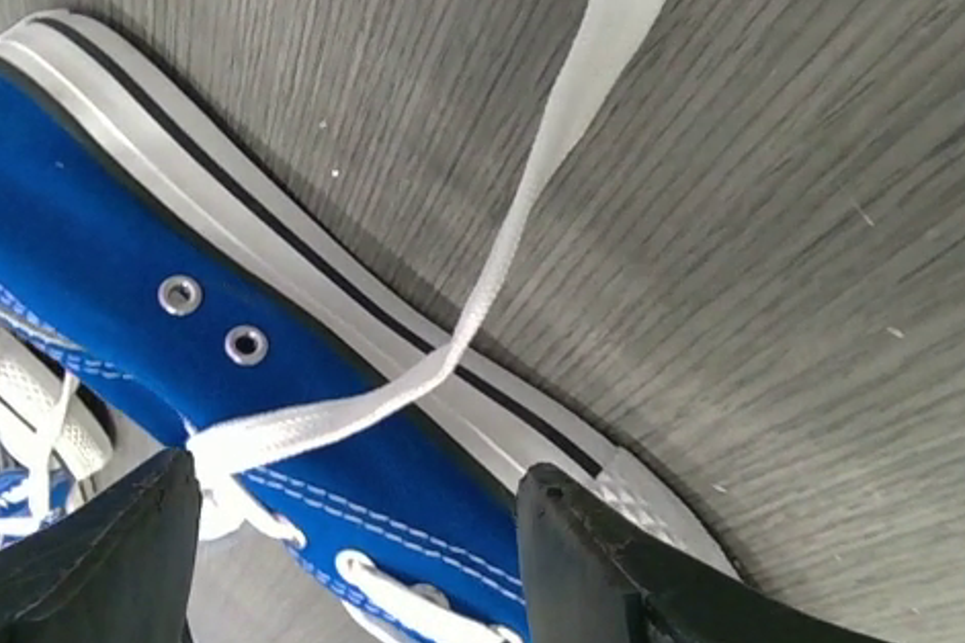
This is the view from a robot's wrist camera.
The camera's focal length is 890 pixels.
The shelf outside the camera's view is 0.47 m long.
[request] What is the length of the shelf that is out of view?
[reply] The shelf is 0.47 m long.
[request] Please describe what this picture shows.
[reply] A blue canvas sneaker with white laces and a black-striped white sole lies on a grey wood-grain surface, with dark gripper fingers in front of it and part of another shoe at the left.
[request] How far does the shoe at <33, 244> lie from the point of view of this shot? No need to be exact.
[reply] Approx. 18 centimetres
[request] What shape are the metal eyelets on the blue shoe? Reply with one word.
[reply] Round
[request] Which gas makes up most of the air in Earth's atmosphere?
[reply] Nitrogen makes up most of the air in Earth's atmosphere.
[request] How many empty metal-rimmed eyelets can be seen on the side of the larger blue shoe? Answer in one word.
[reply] Two
